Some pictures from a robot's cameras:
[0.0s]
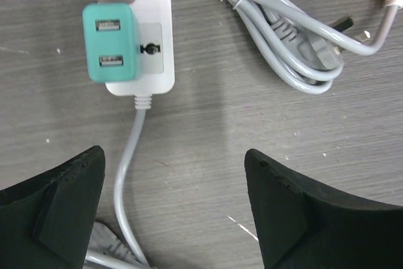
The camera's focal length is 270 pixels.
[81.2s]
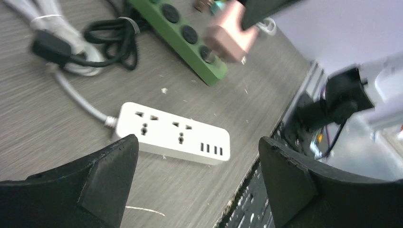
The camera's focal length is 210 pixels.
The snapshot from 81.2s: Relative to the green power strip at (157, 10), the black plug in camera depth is closer.
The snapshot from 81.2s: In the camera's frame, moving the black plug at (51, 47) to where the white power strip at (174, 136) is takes 116 mm to the right, 95 mm down and 60 mm forward.
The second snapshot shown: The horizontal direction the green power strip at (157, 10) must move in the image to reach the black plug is left.
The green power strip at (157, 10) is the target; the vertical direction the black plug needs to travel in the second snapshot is up.
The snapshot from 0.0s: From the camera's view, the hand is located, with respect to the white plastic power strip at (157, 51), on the right.
